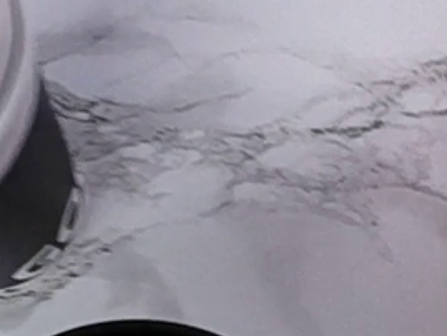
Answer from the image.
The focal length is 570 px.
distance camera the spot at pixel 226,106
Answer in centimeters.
Depth: 23.3 cm.

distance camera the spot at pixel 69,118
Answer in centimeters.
Depth: 23.2 cm.

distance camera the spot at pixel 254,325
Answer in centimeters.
Depth: 19.9 cm.

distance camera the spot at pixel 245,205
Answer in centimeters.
Depth: 21.7 cm.

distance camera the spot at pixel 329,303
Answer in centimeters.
Depth: 20.2 cm.

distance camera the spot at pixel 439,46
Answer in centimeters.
Depth: 24.5 cm.

